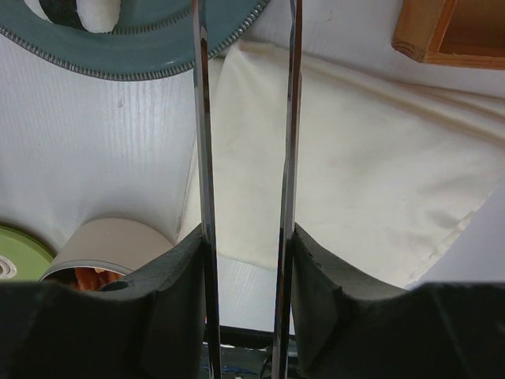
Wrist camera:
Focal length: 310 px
Question: Pulled directly away from the camera, would the lime-green lid at 25,260 lead the way ahead of the black-and-white roll at 95,16?
Answer: Yes.

Question: Were the lime-green lid at 25,260 dragged directly toward the gripper, would it drift right or left in this view?
Answer: Right.

Question: Is the statement 'the lime-green lid at 25,260 is to the right of the gripper, as the camera sees it' false or true?
Answer: False.

Question: Facing the lens head-on, would the cream cloth at 400,161 be off to your right or left?
Answer: Left.

